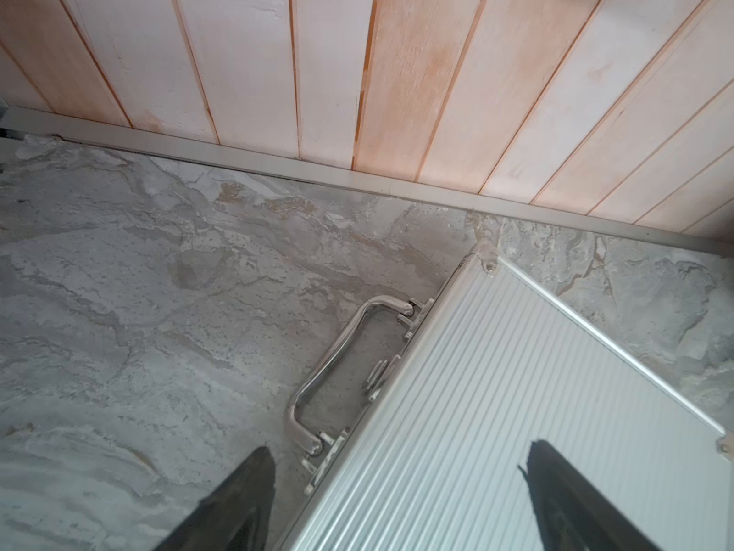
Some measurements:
the ribbed silver case at column 509, row 373 lateral side:
right
depth at the chrome handle at column 301, row 435 (cm):
19
the chrome handle at column 301, row 435 horizontal side vs hand:
left
the ribbed silver case at column 509, row 373 depth from viewpoint (cm):
17
